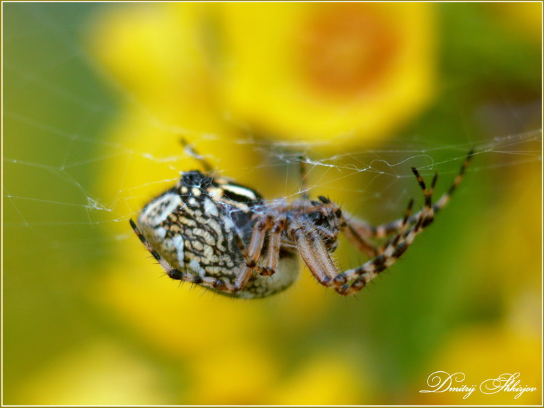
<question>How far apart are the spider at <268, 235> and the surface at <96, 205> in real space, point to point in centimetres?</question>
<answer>~1.0 cm</answer>
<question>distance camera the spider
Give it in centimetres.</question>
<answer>~4.1 cm</answer>
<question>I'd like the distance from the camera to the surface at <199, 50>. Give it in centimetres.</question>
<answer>~4.3 cm</answer>
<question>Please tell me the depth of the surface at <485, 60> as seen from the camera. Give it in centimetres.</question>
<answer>~3.6 cm</answer>
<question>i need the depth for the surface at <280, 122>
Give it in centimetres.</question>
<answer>~4.1 cm</answer>
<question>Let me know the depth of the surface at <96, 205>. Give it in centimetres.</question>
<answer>~4.1 cm</answer>
